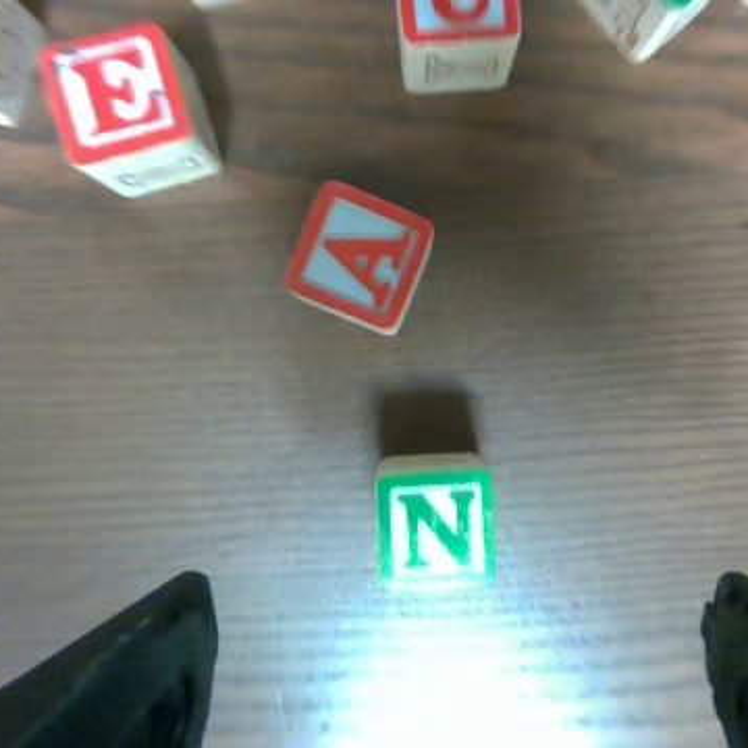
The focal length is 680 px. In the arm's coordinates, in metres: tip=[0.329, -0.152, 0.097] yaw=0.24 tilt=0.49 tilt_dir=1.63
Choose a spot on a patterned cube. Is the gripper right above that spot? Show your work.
Patterned cube: at (435, 487)
Spot straight below the gripper: (424, 515)
Error right in the image: about 0.003 m
Error up in the image: about 0.007 m
Image right, in the arm's axes = (cos(yaw), sin(yaw)) = (cos(0.24), sin(0.24)) = (0.971, 0.238)
Image up, in the arm's axes = (-sin(yaw), cos(yaw)) = (-0.238, 0.971)
Move = error right * image right + error up * image up = 0.003 * (0.971, 0.238) + 0.007 * (-0.238, 0.971) = (0.001, 0.008) m
Target = tip + move = (0.329, -0.152) + (0.001, 0.008) = (0.330, -0.144) m
Length of the move = sqrt(0.001^2 + 0.008^2) = 0.008 m
Lined up (within 0.02 m)? 0.008 < 0.02, so yes
